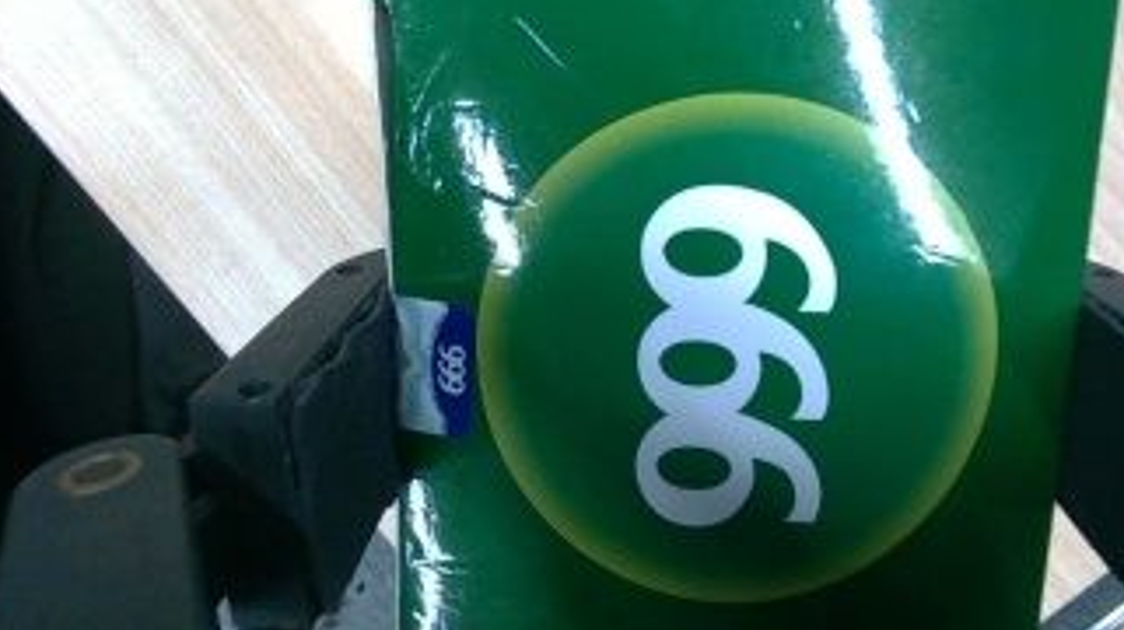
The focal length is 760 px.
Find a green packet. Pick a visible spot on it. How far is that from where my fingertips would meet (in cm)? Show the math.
Where the fingertips would meet: at (702, 281), depth ≈ 11.2 cm
Green packet: at (744, 134), depth ≈ 7.4 cm
Ahead = object depth − fingertip depth = 7.4 − 11.2 = -3.8 cm
Right of the fingertips ≈ 0.1 cm
Down from the fingertips ≈ -1.6 cm
Total distance = √(ahead² + right² + down²) = √((-3.8)² + 0.1² + (-1.6)²) = 4.1 cm
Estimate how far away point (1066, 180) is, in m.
0.074
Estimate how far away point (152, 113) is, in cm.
22.8
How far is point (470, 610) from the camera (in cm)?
8.5
